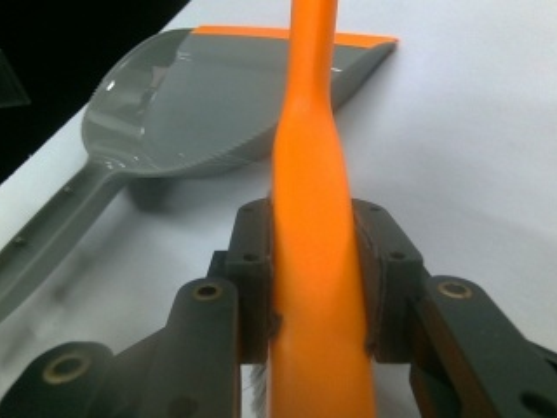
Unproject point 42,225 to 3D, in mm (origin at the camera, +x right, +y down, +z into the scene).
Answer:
(-117, 8, 185)

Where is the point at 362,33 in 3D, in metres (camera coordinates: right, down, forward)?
(0.052, -0.107, 0.231)

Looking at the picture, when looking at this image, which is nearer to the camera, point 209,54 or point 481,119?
point 481,119

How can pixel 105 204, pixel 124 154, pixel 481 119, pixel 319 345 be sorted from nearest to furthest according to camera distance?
pixel 319 345, pixel 481 119, pixel 105 204, pixel 124 154

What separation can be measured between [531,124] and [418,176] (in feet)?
0.161

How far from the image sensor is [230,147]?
0.175 meters

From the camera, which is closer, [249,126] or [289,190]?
[289,190]

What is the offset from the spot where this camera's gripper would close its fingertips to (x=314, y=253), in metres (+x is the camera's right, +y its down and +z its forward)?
(0.000, 0.004, -0.027)

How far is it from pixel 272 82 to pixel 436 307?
19.7 cm

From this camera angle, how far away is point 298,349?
0.247ft

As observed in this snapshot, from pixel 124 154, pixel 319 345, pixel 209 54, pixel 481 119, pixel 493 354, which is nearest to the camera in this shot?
pixel 493 354

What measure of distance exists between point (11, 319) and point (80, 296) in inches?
1.93

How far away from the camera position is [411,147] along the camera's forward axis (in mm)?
172

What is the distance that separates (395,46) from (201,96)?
129mm

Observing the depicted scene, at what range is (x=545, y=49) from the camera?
17.2cm

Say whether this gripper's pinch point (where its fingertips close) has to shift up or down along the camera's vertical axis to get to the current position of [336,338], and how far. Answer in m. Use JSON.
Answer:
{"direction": "down", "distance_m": 0.020}

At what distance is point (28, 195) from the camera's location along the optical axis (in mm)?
287

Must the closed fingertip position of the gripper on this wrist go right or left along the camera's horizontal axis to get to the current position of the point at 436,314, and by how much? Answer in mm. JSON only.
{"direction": "right", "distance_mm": 18}

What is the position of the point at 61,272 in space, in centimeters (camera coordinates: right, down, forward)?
(-12.7, 3.7, 21.9)

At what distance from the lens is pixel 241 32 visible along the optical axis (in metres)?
0.277

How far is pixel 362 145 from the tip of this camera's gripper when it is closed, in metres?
0.087

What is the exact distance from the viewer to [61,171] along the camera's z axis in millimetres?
286

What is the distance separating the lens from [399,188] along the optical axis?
0.535ft

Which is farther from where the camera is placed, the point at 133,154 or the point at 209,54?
the point at 209,54

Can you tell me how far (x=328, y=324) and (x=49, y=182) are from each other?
11.04 inches

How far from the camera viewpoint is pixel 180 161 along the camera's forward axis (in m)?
0.227

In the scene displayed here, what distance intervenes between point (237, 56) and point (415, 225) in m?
0.180
